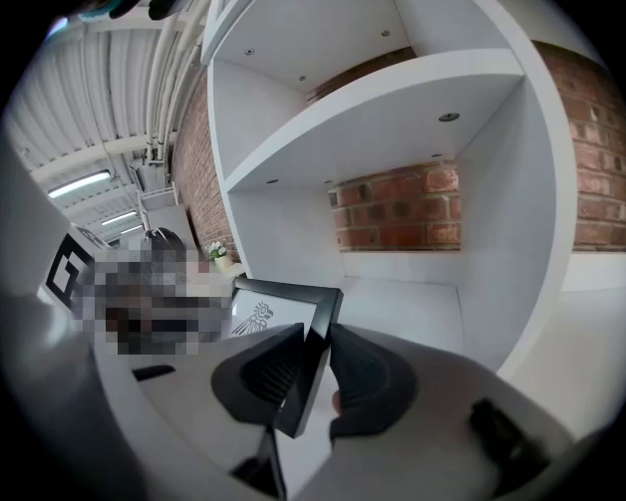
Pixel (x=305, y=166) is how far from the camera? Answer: 0.149 m.
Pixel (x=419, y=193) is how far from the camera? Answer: 0.286 m.
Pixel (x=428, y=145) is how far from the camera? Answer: 0.114 m.
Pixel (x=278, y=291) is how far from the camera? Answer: 0.140 m.
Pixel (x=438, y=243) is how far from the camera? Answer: 0.293 m.
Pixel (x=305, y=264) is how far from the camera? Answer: 0.277 m.
